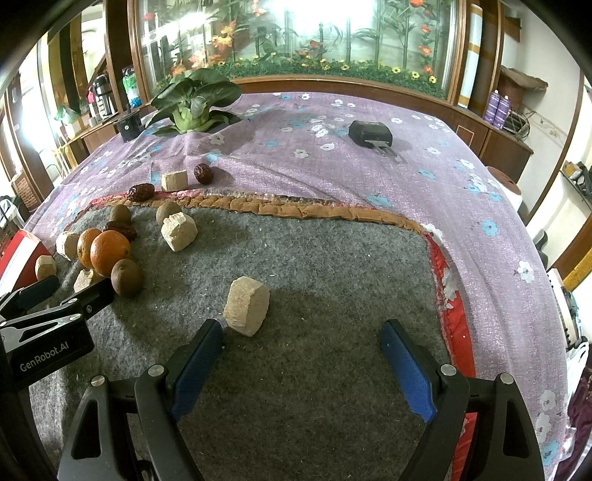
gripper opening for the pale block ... 0.8 inches
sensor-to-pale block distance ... 4.1 inches
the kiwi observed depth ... 4.5 inches
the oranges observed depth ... 4.6 inches
